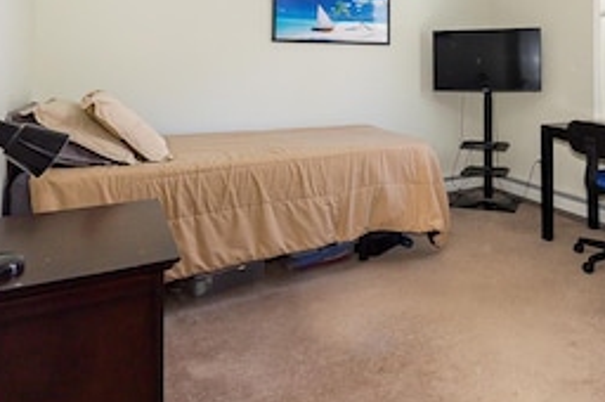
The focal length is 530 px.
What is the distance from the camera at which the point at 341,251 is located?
11.3ft

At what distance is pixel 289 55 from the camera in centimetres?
423

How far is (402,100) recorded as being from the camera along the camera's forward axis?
460 centimetres

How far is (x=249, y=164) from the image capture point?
296 cm

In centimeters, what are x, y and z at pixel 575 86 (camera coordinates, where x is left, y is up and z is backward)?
(-221, 91, -380)

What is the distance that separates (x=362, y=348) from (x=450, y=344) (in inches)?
15.0

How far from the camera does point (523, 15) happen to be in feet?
13.8

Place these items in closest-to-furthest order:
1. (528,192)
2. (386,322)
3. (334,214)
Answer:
(386,322)
(334,214)
(528,192)

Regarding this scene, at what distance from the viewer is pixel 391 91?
454cm

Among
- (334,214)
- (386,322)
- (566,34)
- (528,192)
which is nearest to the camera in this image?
(386,322)

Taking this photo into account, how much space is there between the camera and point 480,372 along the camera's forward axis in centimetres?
217

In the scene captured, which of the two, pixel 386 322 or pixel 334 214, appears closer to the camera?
pixel 386 322

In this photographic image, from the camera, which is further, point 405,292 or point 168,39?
point 168,39

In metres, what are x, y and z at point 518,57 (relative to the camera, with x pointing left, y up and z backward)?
(-1.83, 1.19, -4.03)

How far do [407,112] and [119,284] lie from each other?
3618mm

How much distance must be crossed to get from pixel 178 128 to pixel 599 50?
3170 millimetres

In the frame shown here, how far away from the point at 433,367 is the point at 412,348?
165 millimetres

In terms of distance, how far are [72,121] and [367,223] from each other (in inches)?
64.7

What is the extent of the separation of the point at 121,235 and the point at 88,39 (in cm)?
258

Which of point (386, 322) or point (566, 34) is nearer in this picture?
point (386, 322)

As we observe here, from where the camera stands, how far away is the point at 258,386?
2286 mm

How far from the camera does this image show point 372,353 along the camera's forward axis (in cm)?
240

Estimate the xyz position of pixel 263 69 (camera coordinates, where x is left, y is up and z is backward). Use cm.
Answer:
(25, 105, -418)
